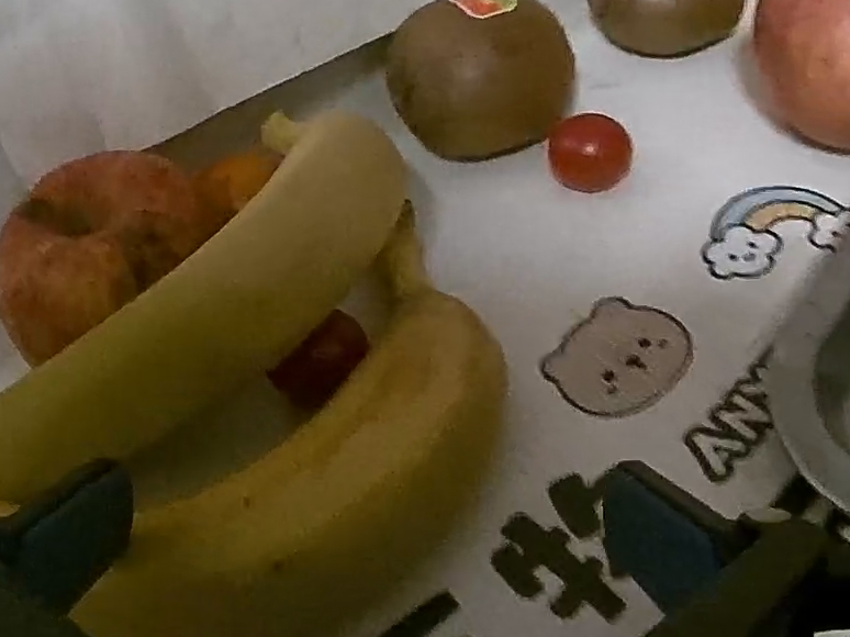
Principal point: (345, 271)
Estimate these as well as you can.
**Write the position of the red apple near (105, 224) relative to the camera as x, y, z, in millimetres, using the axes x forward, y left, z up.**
(197, 65, 12)

